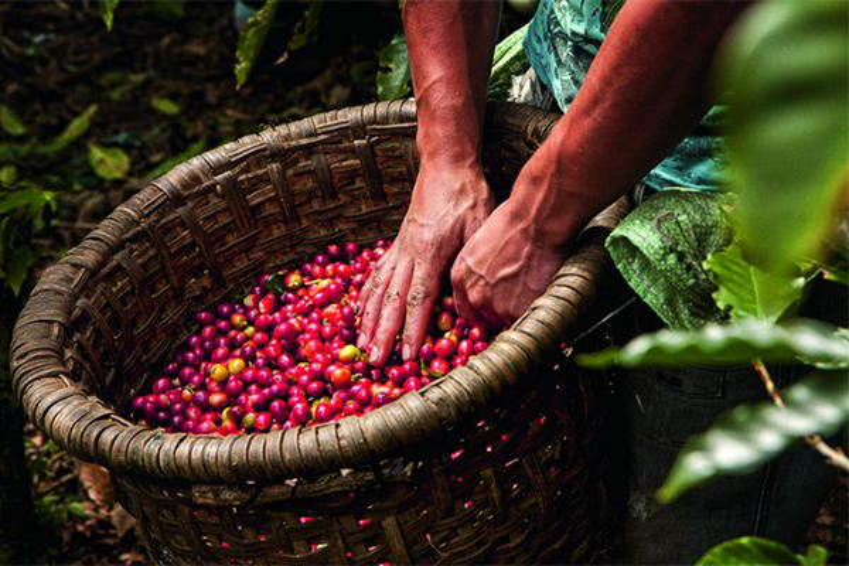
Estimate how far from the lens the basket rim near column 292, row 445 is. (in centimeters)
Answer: 111.1 cm
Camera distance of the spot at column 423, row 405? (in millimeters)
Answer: 1111 mm
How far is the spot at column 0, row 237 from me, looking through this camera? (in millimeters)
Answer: 1443 mm
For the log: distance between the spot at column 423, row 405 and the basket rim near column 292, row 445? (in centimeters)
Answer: 11.3 cm
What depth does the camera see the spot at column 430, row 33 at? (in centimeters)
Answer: 139.9 cm
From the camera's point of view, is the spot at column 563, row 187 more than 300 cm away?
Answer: no
